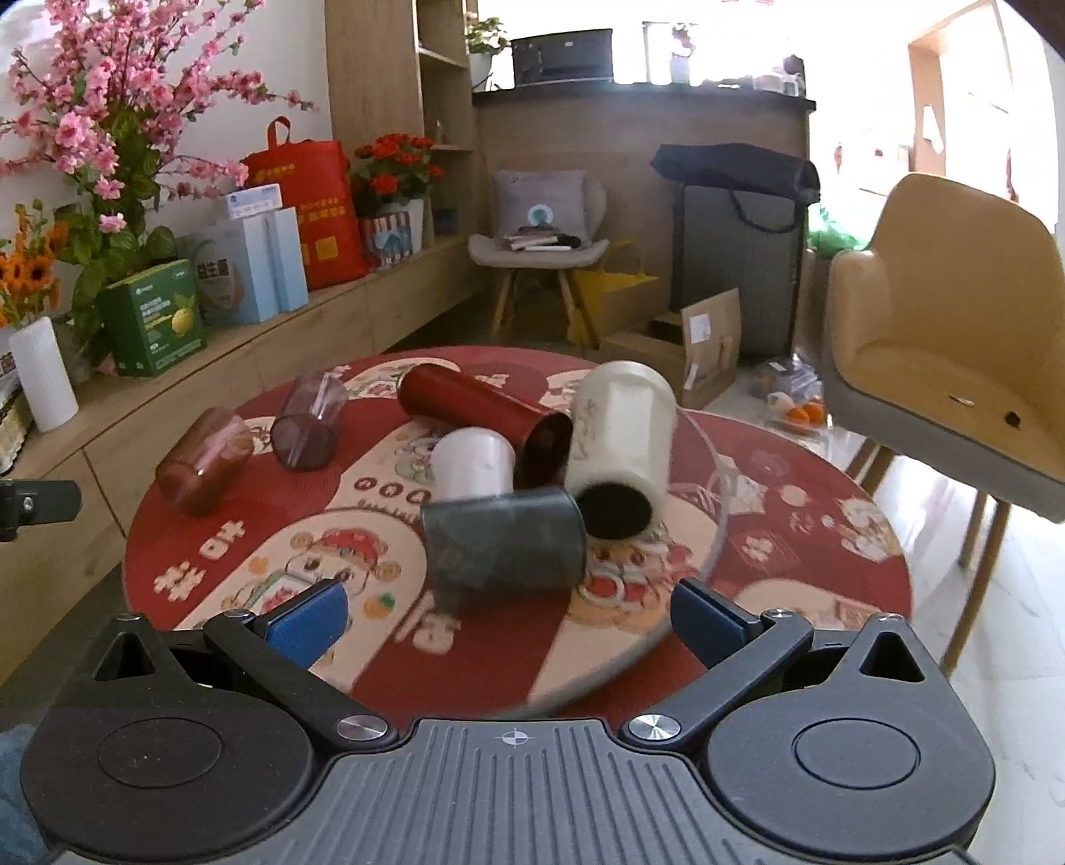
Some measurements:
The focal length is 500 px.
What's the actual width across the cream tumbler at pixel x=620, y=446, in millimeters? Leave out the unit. 72
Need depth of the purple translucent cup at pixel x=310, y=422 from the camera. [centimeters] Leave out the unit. 42.9
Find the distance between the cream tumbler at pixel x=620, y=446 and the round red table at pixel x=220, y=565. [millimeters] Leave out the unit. 315
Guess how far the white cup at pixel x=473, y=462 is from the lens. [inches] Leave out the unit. 13.4
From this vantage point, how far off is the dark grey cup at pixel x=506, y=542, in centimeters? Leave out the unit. 28.2
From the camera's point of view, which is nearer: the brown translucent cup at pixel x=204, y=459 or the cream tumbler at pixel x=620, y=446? cream tumbler
